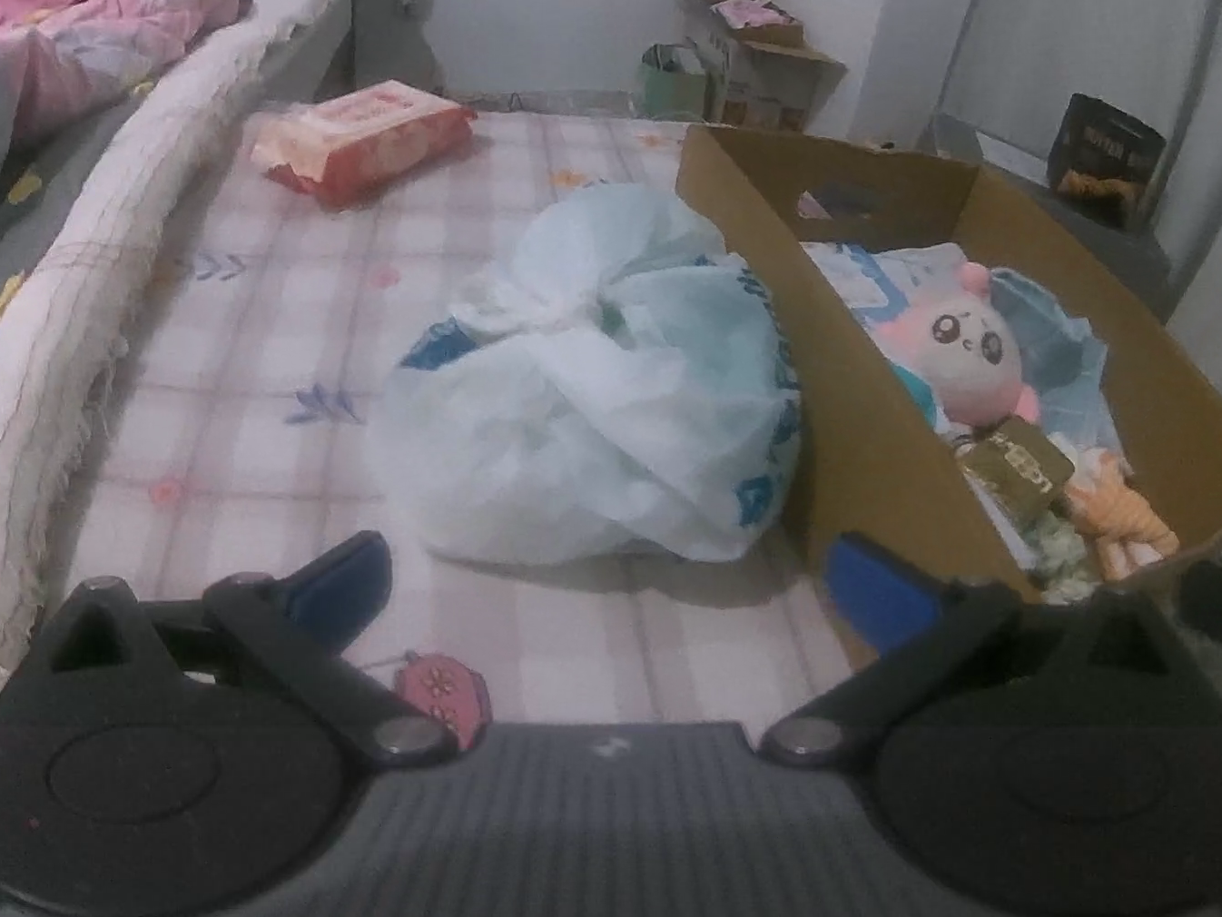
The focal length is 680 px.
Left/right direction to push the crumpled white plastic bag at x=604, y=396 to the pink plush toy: right.
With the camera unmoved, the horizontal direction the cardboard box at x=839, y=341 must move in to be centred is left.
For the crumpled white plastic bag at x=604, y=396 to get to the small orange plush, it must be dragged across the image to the right.
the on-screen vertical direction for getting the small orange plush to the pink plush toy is up
